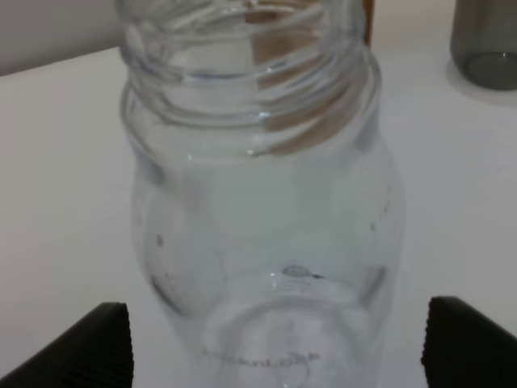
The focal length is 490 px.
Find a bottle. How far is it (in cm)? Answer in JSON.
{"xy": [268, 206], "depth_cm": 24.9}
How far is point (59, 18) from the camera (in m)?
0.396
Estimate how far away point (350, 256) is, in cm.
22.2
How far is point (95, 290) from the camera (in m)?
0.223
